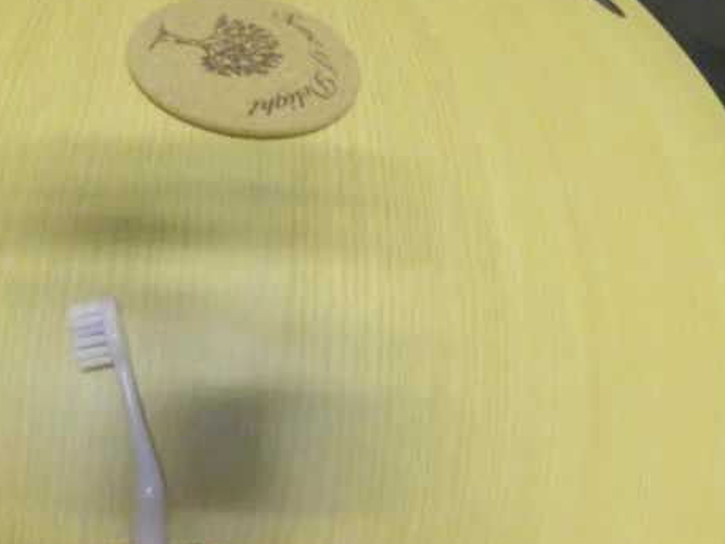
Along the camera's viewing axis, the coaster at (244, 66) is 7.1 in out.
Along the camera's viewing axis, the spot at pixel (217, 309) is 5.6 in out.
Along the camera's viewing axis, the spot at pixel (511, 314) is 7.3 in out.
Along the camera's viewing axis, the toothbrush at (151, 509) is 4.5 in out.
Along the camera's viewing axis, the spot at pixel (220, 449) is 5.1 in out.
